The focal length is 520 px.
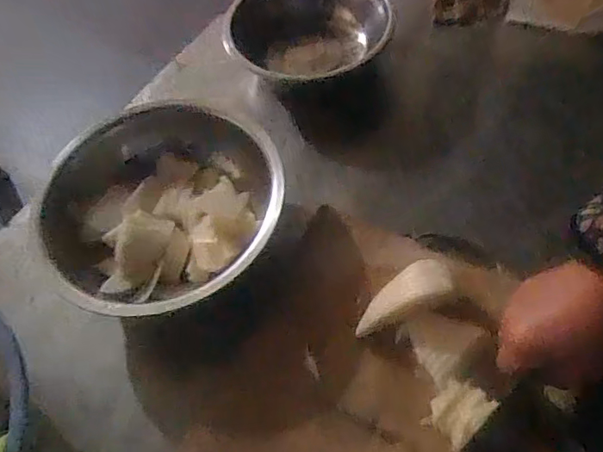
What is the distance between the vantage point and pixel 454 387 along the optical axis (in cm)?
45.0

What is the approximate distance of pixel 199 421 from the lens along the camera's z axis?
1.608 feet

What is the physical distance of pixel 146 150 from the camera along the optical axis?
1.983 feet

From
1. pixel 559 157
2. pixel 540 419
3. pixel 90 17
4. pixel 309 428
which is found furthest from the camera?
pixel 90 17

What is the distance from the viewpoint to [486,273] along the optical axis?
51.7 cm

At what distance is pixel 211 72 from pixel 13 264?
1.186 ft

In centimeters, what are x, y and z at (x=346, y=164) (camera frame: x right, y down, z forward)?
(5.7, -7.6, 64.4)

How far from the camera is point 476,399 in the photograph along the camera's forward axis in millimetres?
436

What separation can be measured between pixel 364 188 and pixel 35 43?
4.421 feet

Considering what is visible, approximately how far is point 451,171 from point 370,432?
0.324 m

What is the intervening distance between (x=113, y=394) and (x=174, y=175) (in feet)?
0.821

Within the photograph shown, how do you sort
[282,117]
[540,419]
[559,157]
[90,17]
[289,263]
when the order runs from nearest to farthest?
[540,419], [289,263], [559,157], [282,117], [90,17]

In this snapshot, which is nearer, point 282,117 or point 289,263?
point 289,263

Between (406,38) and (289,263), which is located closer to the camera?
(289,263)

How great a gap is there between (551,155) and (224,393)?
1.522 ft

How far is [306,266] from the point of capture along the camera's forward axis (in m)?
0.548

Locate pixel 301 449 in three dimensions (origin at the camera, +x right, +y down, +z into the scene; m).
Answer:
(0.001, 0.202, 0.468)

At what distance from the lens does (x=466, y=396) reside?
441 millimetres

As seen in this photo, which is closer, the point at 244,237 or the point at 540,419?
the point at 540,419

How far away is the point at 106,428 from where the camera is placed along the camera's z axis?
0.500 metres

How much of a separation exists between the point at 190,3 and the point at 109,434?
150.9 centimetres

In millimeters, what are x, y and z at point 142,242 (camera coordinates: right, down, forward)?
(-171, 18, 562)

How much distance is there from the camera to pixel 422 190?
0.611 meters
